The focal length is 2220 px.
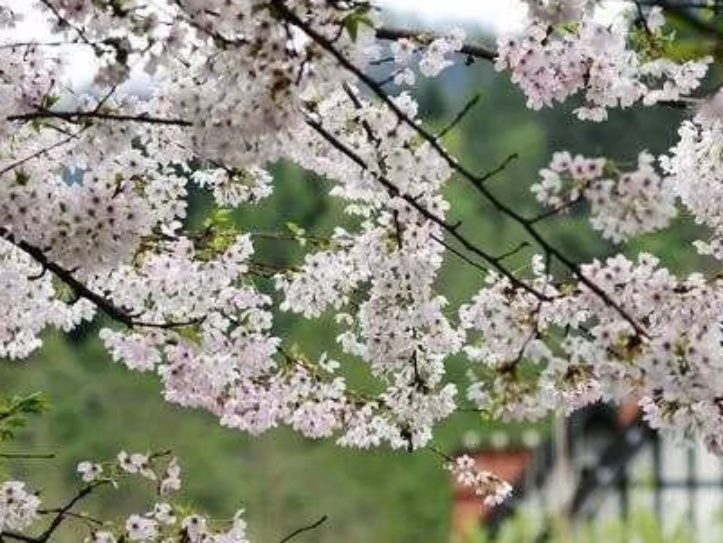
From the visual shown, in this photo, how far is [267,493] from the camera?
2707cm

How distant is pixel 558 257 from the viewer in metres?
2.96

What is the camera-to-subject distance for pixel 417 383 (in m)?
3.60

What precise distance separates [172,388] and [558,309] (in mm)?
744

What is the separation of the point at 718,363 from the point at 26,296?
52.1 inches

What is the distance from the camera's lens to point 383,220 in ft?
11.6

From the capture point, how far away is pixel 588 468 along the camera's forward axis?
43.0 ft

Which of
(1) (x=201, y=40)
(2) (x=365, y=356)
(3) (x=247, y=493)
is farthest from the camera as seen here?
(3) (x=247, y=493)

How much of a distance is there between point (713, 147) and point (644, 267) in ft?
1.09

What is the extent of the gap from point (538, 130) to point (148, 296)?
115 ft

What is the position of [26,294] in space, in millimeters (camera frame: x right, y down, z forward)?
(-554, 39, 3735)

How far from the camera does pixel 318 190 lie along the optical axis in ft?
114

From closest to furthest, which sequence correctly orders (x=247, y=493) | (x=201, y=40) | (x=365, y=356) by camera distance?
1. (x=201, y=40)
2. (x=365, y=356)
3. (x=247, y=493)

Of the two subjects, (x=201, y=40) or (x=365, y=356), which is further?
(x=365, y=356)

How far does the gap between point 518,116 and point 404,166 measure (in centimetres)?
3910

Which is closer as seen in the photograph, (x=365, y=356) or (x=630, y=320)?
(x=630, y=320)

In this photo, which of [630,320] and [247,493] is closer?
[630,320]

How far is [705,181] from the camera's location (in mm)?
3280

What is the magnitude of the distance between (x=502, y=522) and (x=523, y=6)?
9.99 meters

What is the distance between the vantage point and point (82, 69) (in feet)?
10.6

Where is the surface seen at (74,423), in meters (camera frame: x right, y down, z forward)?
(-3.71, 1.97, 29.17)

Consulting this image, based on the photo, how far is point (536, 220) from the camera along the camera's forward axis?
2862mm

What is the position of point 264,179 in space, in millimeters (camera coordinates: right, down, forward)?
(-154, -146, 3563)
